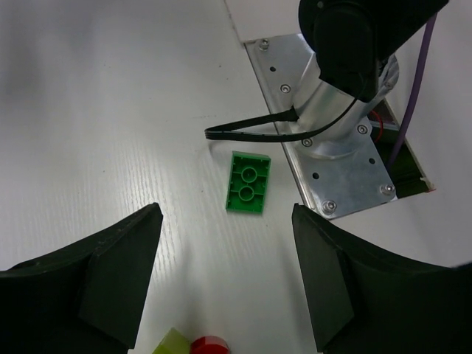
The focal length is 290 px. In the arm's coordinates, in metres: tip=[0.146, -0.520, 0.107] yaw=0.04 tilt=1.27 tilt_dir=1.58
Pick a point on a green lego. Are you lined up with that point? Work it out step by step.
Green lego: at (249, 167)
Spot straight below the gripper: (221, 245)
Gap right in the picture: about 0.021 m
Gap up in the picture: about 0.058 m
Picture right, in the arm's axes = (cos(yaw), sin(yaw)) = (cos(0.04), sin(0.04)) = (0.999, 0.040)
Picture up, in the arm's axes = (-sin(yaw), cos(yaw)) = (-0.040, 0.999)
Move = gap right * picture right + gap up * picture up = 0.021 * (0.999, 0.040) + 0.058 * (-0.040, 0.999) = (0.019, 0.059) m
Goal = tip + move = (0.146, -0.520) + (0.019, 0.059) = (0.165, -0.461) m
Length of the move = sqrt(0.019^2 + 0.059^2) = 0.062 m
Lined up (within 0.02 m)? 0.062 >= 0.02, so no
